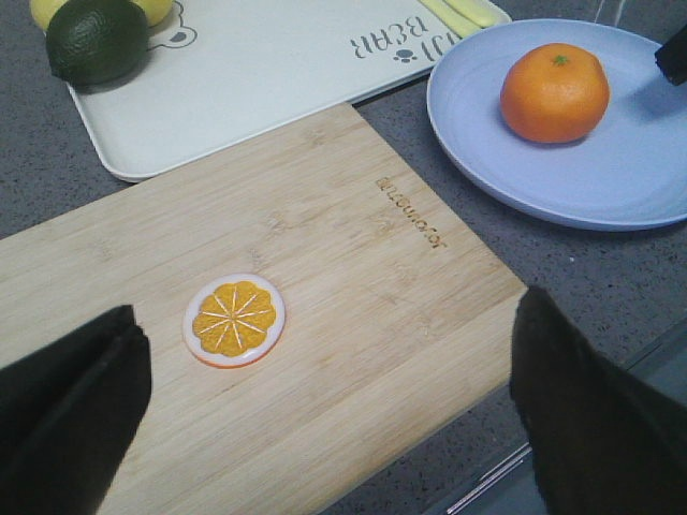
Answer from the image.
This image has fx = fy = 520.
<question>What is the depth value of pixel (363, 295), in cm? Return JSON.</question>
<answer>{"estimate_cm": 31.5}</answer>
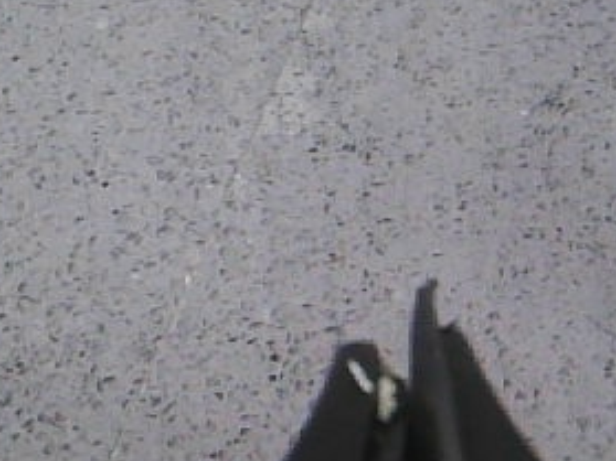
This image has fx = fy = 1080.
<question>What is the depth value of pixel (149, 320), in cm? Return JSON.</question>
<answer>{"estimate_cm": 28.5}</answer>
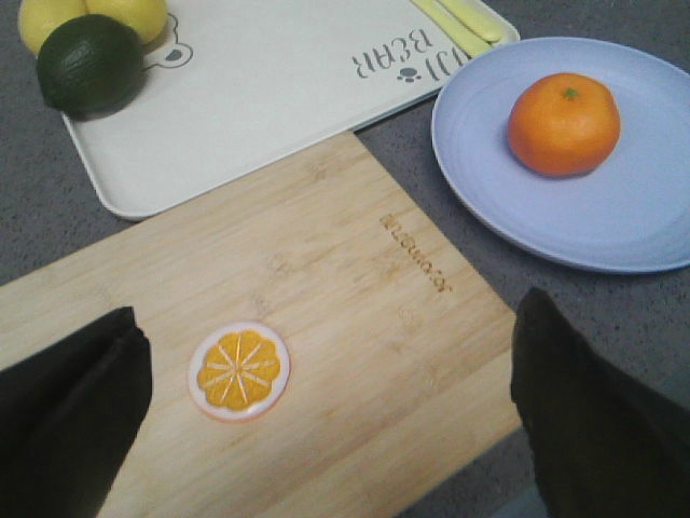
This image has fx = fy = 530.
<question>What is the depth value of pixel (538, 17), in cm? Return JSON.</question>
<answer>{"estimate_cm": 50.9}</answer>
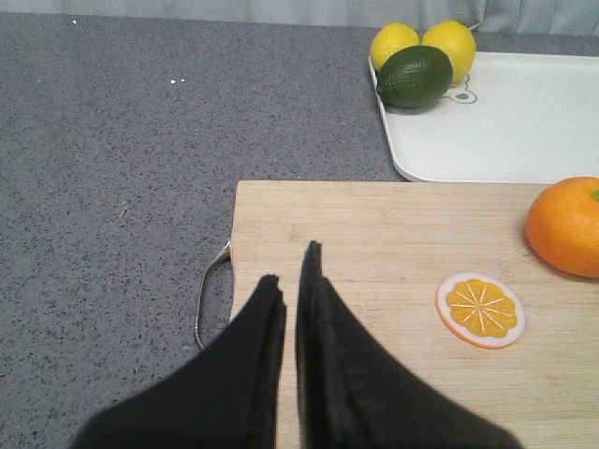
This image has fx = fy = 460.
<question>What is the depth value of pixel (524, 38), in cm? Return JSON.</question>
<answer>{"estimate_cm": 70.5}</answer>
